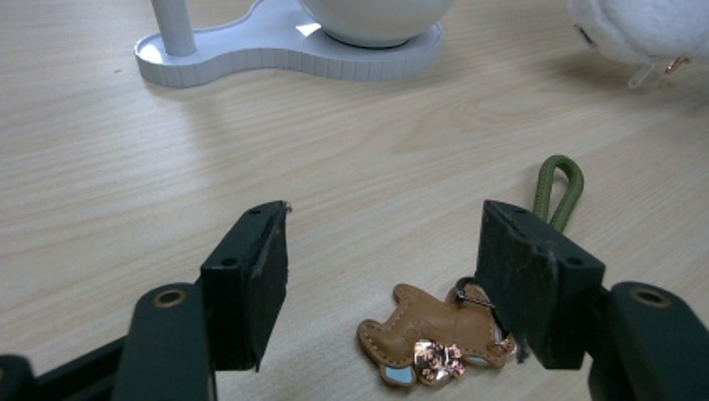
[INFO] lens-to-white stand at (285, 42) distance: 10.5 inches
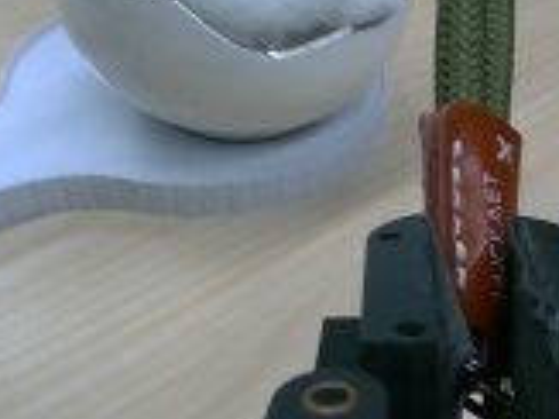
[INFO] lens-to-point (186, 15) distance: 9.6 inches
